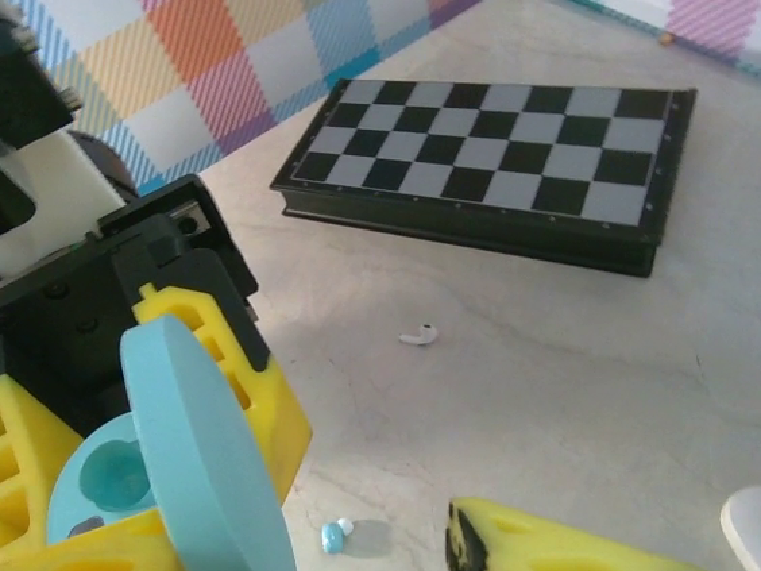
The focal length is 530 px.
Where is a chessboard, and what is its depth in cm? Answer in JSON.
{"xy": [540, 172], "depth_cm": 45.8}
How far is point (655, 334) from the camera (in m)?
0.397
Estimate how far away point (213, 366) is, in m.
0.104
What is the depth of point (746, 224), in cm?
42.3
